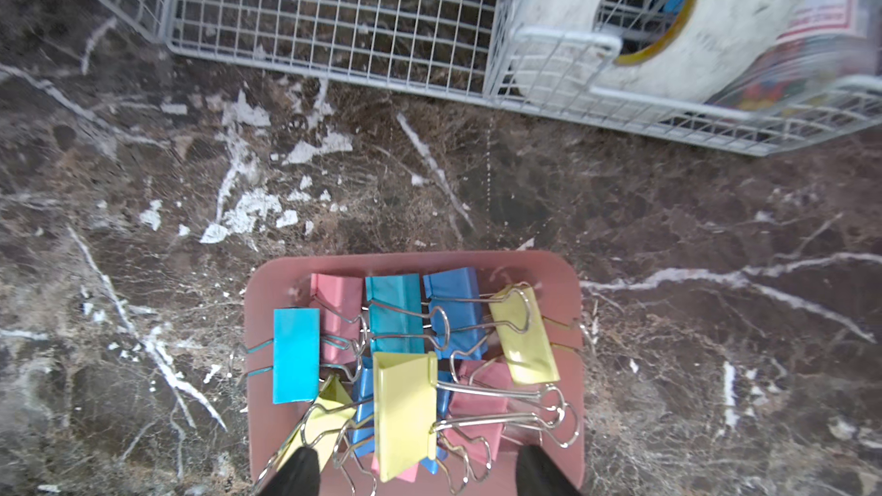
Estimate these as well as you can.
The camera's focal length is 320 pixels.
What's the spacing between the jaw tips and the shallow translucent pinkish-red plastic tray at (284, 288), in cm? Return JSON.
Answer: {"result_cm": 13.5}
Compared with the jaws, is the pink clip at (336, 290) on the left or the right? Return JSON.
Answer: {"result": "left"}
Distance the end effector must still advance to draw level with the binder clip at (394, 292), in cm? Return JSON.
Answer: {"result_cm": 10.7}
How far are the pincers' tips from the yellow clip at (403, 373), in cm? Return JSON.
Answer: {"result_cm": 6.2}
Estimate the left/right move needed to align the gripper with the binder clip at (394, 292). [cm] Return JSON. Use signs: + is right.
Answer: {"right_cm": -1.3}
